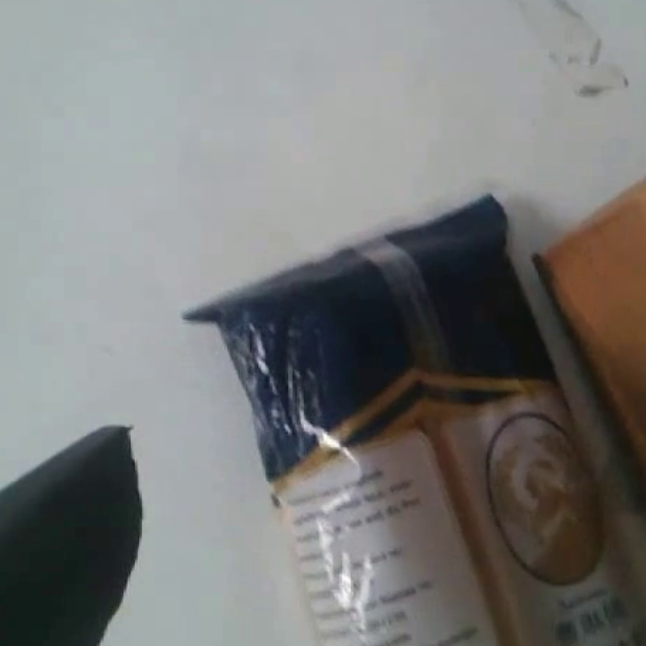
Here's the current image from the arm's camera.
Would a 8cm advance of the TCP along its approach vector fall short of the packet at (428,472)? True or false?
False
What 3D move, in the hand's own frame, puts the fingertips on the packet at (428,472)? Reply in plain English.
In the tool frame, the offset from the fingertips to the packet at (428,472) is 0.5cm to the right, 2.9cm down and 4.3cm forward.
